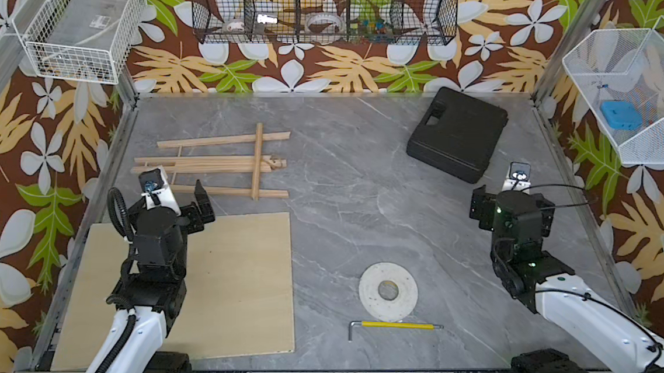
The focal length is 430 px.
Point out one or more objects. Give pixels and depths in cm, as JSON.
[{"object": "white tape roll", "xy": [381, 309], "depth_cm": 85.4}, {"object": "black plastic case", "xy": [459, 128], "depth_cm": 110.7}, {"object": "yellow handled hex key", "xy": [360, 323], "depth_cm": 83.8}]
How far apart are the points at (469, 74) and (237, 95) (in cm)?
67.2
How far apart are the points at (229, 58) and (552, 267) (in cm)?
89.5
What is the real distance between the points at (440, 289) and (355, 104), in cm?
54.2
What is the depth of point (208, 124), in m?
1.169
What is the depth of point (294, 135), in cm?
114.0
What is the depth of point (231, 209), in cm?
100.1
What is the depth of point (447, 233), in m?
0.967
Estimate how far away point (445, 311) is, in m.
0.860
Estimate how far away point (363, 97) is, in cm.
126.6
